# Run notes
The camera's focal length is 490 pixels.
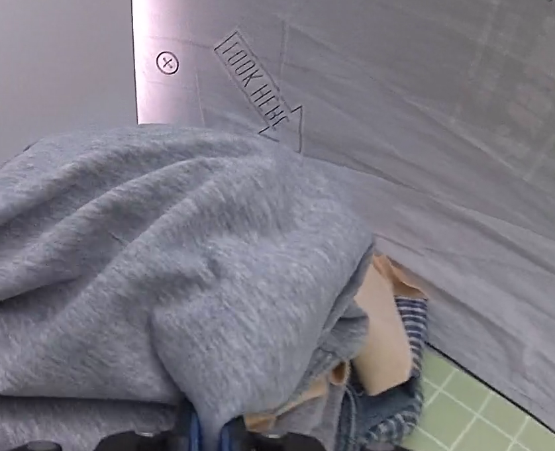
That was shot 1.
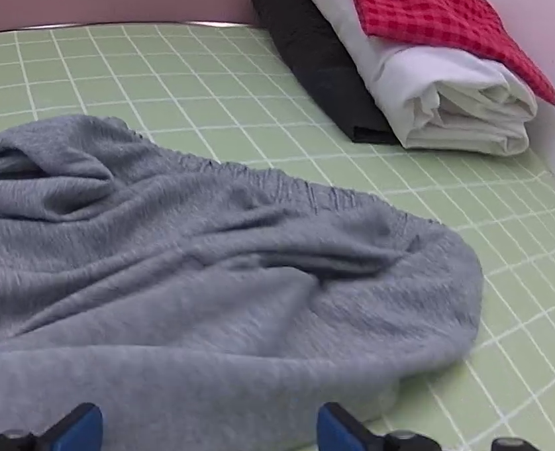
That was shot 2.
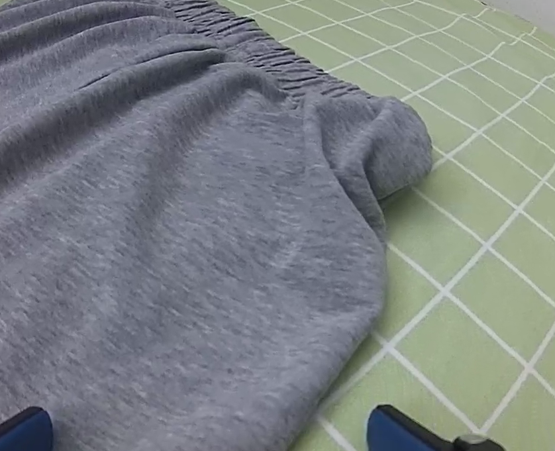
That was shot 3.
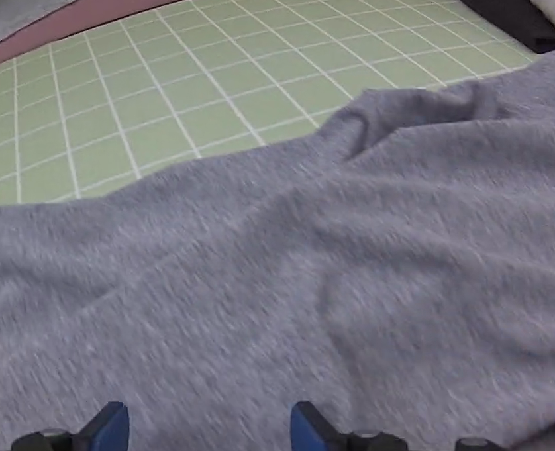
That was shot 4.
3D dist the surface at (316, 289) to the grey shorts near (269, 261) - 2.8 cm
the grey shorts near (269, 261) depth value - 22.2 cm
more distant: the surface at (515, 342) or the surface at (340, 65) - the surface at (340, 65)
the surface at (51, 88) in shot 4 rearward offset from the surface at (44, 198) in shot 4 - 10.3 cm
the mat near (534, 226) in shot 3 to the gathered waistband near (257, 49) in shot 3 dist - 18.6 cm
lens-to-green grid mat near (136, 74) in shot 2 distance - 42.5 cm
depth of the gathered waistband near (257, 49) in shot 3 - 28.8 cm
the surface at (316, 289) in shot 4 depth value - 20.6 cm
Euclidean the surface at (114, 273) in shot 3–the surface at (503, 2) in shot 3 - 47.7 cm
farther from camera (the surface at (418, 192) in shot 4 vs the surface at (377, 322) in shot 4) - the surface at (418, 192) in shot 4
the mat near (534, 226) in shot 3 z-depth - 23.1 cm
